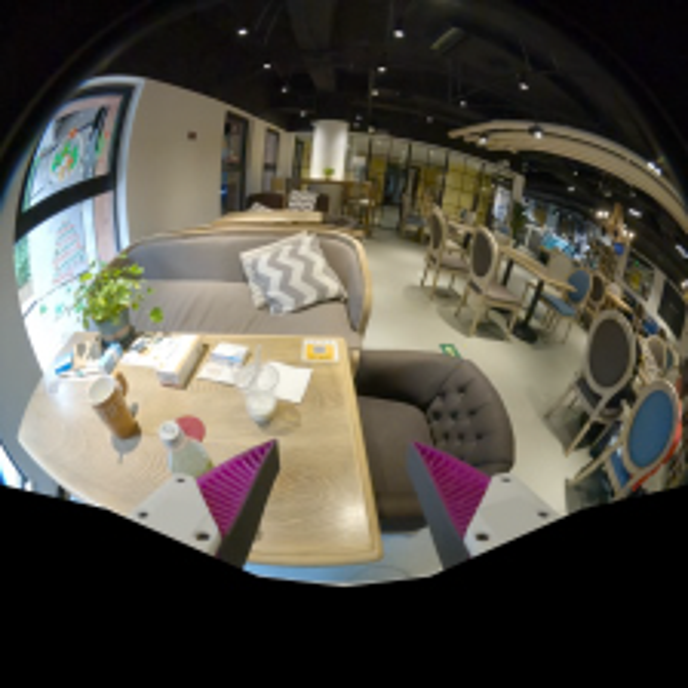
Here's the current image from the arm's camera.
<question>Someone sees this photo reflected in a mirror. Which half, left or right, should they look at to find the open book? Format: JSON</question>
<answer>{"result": "right"}</answer>
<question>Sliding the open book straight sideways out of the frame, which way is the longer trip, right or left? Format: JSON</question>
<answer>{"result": "right"}</answer>
